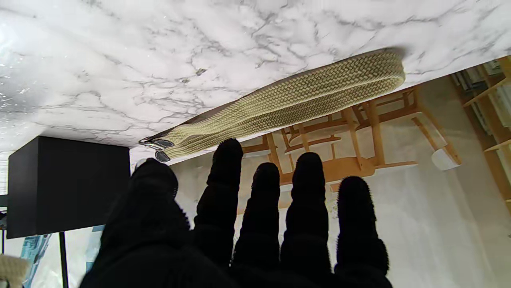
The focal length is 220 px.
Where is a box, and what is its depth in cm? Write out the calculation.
Position in the image: (68, 183)
Edge pixels: (68, 140), (68, 230)
Apparent span = 230 - 140 = 90 px
Real span ≈ 14.3 cm
Depth = focal length × real span / apparent span = 220 × 14.3 / 90 = 35.0 cm
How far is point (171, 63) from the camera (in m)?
0.214
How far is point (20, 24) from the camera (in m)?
0.146
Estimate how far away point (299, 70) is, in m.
0.264
